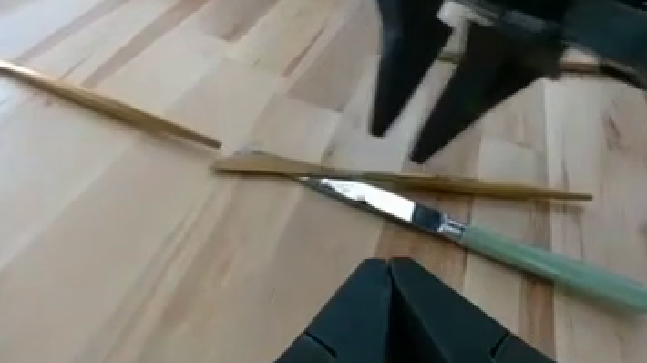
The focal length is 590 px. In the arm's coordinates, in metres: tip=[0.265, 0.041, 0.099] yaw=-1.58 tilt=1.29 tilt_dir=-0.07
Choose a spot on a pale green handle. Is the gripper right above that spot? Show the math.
Pale green handle: pixel (616, 289)
Spot straight below the gripper: below the picture
Gap right in the picture ≈ 0.147 m
Gap up in the picture ≈ 0.123 m
Picture right, in the arm's axes = (cos(yaw), sin(yaw)) = (cos(-1.58), sin(-1.58)) = (-0.009, -1.000)
Picture up, in the arm's axes = (-sin(yaw), cos(yaw)) = (1.000, -0.009)
Move = gap right × picture right + gap up × picture up = 0.147 × (-0.009, -1.000) + 0.123 × (1.000, -0.009) = (0.122, -0.148) m
New position = tip + move = (0.265, 0.041) + (0.122, -0.148) = (0.387, -0.107) m
Length of the move = √(0.122² + (-0.148)²) = 0.192 m
Lined up (within 0.02 m)? 0.192 ≥ 0.02, so no
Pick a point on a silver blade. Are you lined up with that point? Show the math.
Silver blade: pixel (358, 194)
Spot straight below the gripper: below the picture
Gap right in the picture ≈ 0.020 m
Gap up in the picture ≈ 0.170 m
Picture right, in the arm's axes = (cos(yaw), sin(yaw)) = (cos(-1.58), sin(-1.58)) = (-0.009, -1.000)
Picture up, in the arm's axes = (-sin(yaw), cos(yaw)) = (1.000, -0.009)
Move = gap right × picture right + gap up × picture up = 0.020 × (-0.009, -1.000) + 0.170 × (1.000, -0.009) = (0.170, -0.022) m
New position = tip + move = (0.265, 0.041) + (0.170, -0.022) = (0.435, 0.019) m
Length of the move = √(0.170² + (-0.022)²) = 0.171 m
Lined up (within 0.02 m)? 0.171 ≥ 0.02, so no
